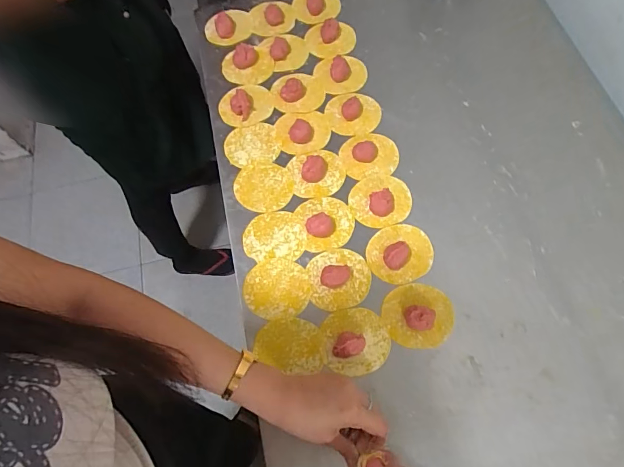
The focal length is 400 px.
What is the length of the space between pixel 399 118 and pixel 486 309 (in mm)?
310

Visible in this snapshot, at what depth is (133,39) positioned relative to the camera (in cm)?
73.2

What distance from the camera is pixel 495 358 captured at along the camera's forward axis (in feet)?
1.569

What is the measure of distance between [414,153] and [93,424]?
51.6 cm

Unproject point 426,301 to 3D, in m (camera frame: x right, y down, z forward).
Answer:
(0.144, 0.086, 0.507)

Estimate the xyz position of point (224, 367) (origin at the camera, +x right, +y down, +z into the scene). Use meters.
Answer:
(-0.087, 0.133, 0.399)

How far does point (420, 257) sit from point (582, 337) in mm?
210

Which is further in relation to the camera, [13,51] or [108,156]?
[108,156]

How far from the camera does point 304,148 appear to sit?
607 millimetres

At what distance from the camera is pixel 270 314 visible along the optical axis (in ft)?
1.676

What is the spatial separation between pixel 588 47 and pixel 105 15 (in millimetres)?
818

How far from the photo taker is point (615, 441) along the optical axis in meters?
0.438

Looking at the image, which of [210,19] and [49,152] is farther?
[49,152]

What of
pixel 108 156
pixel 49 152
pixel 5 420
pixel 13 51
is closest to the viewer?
pixel 5 420

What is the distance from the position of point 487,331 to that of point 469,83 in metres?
0.391

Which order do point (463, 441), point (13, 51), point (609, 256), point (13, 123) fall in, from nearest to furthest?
point (463, 441) → point (609, 256) → point (13, 51) → point (13, 123)

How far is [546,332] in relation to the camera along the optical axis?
48.4cm

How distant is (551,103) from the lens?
61.4cm

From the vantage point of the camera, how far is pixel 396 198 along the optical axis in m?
0.567

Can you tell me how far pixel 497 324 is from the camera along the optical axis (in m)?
0.493

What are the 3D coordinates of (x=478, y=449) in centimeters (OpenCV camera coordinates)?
(18.4, 23.8, 44.4)

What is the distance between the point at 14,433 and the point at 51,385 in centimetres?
2.5

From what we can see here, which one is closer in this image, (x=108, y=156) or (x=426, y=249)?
(x=426, y=249)
